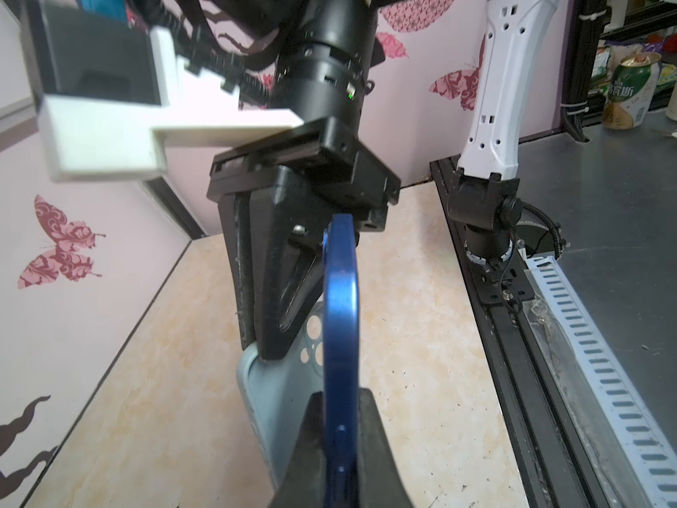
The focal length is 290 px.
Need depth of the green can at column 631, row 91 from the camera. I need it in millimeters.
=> 526
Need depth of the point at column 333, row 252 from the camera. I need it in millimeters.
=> 75
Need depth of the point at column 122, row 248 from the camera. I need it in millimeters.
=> 725
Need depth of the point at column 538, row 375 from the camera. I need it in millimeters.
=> 355
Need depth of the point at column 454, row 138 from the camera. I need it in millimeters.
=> 686
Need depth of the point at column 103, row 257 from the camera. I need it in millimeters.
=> 679
